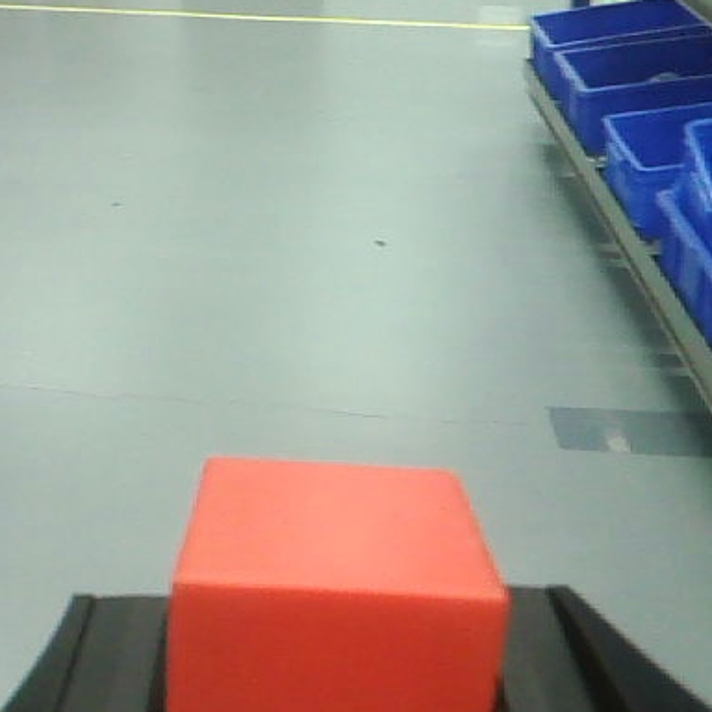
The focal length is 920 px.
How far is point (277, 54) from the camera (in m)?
3.585
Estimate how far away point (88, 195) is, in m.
2.519
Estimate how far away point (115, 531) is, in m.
1.493
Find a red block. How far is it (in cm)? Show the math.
Position in the image: (342, 597)
Edges: (169, 653), (497, 671)
Apparent span = sqrt((497 - 169)^2 + (671 - 653)^2) = 328 px
True span: about 3.6 cm
Distance = focal length * true span / apparent span = 920 * 3.6 / 328 = 10.1 cm
